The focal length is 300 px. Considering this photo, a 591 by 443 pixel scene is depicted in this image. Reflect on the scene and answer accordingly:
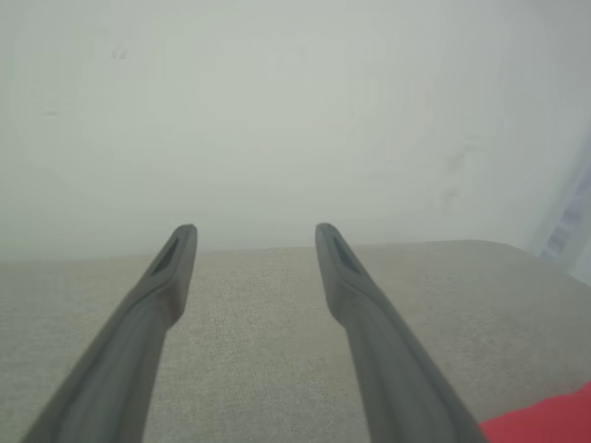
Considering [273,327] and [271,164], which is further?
[271,164]

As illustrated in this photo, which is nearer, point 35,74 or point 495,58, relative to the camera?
point 35,74

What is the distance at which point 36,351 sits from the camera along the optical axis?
0.783ft

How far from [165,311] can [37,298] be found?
0.336m

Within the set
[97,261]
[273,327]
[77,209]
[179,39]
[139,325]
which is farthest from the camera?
[77,209]

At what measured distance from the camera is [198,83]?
49.0 centimetres

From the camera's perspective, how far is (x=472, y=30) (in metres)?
0.620

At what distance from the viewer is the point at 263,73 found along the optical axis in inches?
20.44

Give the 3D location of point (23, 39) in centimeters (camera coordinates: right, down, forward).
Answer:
(-39.6, -26.6, 38.0)

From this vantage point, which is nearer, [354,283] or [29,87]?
[354,283]

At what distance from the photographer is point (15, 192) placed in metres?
0.462

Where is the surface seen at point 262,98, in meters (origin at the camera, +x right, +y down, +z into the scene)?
(-0.060, -0.223, 0.537)

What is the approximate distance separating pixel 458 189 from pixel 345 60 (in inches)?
18.06

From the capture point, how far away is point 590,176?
2.944 ft

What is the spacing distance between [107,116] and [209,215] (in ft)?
0.825

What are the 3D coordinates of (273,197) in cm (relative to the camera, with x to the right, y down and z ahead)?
(-4.7, -5.1, 63.3)

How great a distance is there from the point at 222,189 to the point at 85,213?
254 mm

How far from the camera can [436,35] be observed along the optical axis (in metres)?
0.600

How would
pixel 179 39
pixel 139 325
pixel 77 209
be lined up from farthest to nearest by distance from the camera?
pixel 77 209 → pixel 179 39 → pixel 139 325

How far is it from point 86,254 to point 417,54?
756 mm

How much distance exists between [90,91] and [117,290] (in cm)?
33.0

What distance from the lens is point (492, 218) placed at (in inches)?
35.34

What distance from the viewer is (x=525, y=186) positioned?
2.877 feet
